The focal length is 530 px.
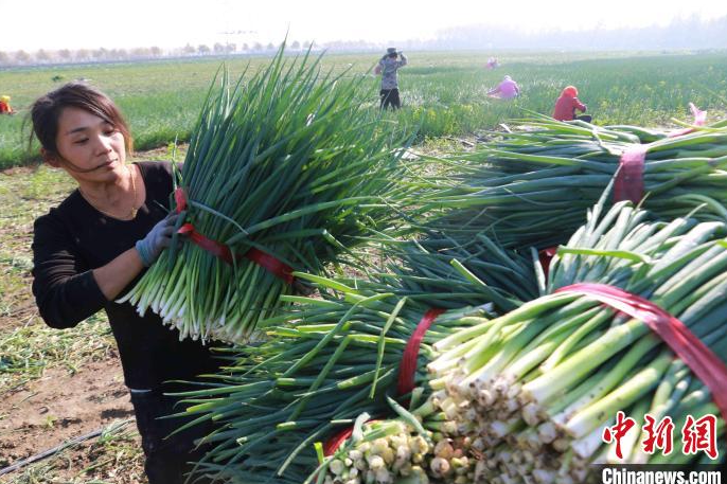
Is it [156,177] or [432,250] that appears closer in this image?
[432,250]

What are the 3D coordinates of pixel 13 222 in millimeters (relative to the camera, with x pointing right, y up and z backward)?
(-4056, 221, -6170)

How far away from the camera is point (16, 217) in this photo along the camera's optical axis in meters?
6.35

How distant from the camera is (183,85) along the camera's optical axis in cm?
2929

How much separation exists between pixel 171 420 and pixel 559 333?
159cm

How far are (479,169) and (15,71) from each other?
59.9 meters

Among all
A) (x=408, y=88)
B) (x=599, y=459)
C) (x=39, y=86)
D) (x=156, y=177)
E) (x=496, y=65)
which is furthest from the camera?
(x=39, y=86)

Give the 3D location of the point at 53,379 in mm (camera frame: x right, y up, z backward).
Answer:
(-1912, -850, -3284)

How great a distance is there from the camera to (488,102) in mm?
14054

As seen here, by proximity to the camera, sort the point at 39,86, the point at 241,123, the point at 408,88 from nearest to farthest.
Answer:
the point at 241,123
the point at 408,88
the point at 39,86

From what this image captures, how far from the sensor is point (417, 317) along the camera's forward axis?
3.76 feet

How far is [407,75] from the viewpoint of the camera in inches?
991

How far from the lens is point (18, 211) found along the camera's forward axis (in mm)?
6561

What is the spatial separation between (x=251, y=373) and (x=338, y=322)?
13.6 inches

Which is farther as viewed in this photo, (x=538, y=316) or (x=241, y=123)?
(x=241, y=123)

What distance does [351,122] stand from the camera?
170 cm

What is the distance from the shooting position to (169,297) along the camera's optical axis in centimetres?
165

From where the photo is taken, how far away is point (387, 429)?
3.02ft

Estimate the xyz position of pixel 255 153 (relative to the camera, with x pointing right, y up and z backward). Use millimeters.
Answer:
(-311, 257, -1536)

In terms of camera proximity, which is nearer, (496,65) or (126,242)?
(126,242)

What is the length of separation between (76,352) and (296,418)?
3016 millimetres

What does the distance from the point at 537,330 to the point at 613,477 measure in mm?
257

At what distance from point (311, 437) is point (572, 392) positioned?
1.59 ft
